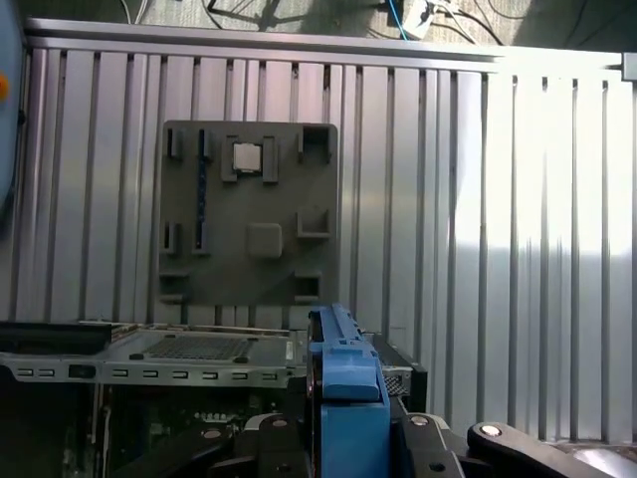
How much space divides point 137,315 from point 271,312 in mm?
157

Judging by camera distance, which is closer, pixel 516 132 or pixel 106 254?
pixel 106 254

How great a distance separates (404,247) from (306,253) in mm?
121

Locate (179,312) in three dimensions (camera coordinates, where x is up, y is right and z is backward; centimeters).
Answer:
(-8.0, -15.9, -46.0)

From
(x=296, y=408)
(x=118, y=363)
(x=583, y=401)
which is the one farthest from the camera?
(x=583, y=401)

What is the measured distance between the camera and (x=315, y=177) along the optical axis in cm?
47.1

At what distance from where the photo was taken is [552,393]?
19.02 inches

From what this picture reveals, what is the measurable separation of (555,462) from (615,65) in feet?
1.972

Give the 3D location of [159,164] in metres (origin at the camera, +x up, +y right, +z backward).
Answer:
(0.094, -0.188, -0.472)

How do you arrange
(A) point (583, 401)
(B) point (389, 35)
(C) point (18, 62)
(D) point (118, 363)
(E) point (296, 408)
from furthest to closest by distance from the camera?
(B) point (389, 35)
(A) point (583, 401)
(C) point (18, 62)
(D) point (118, 363)
(E) point (296, 408)

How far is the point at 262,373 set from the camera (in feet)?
0.968

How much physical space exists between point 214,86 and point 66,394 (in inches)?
15.52

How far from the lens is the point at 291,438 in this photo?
10.3 centimetres

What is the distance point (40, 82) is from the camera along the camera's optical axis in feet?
1.539

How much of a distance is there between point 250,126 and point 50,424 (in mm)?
389

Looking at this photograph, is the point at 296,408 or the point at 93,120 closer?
the point at 296,408

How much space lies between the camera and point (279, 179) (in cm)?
46.8

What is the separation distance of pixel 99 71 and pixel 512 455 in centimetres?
55.9

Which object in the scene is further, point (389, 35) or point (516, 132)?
point (389, 35)

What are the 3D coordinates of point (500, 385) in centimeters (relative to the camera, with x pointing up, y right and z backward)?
(-17.4, 22.5, -48.0)

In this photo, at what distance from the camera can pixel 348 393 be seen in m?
0.123

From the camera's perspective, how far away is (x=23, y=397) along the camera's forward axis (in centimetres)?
36.3

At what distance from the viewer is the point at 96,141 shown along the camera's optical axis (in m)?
0.470
